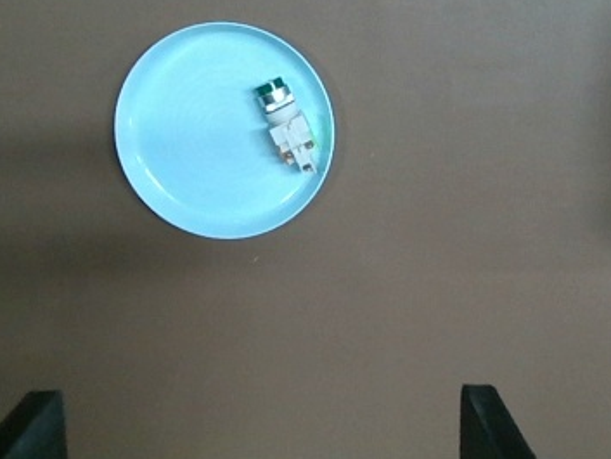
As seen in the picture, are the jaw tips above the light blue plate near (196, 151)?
No.

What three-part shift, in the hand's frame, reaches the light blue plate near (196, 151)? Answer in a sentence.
It needs 0.087 meters left, 0.024 meters up and 0.417 meters forward.

